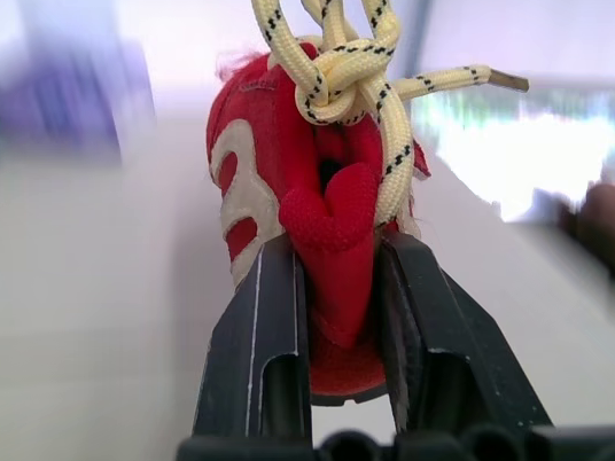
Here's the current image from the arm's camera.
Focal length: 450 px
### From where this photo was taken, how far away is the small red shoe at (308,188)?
about 8.5 cm

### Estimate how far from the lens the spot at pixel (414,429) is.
about 6.8 cm

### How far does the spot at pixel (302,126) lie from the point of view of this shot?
about 9.8 cm

